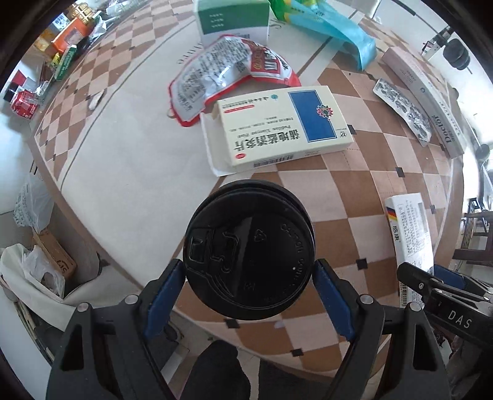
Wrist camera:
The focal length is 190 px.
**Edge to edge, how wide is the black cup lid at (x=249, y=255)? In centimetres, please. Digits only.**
7.4

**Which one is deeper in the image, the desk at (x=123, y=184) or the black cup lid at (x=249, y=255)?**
desk

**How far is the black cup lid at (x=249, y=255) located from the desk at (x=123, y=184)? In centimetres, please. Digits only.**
21.9

